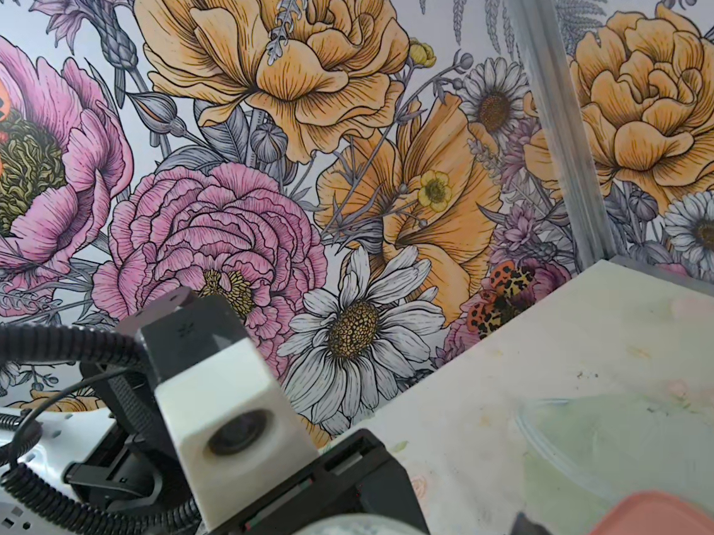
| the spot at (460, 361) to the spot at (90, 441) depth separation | 0.453 m |
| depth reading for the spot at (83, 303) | 0.605 m |
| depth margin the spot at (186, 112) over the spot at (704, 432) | 0.134 m |
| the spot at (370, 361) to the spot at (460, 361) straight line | 0.156 m |
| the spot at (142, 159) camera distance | 0.582 m |
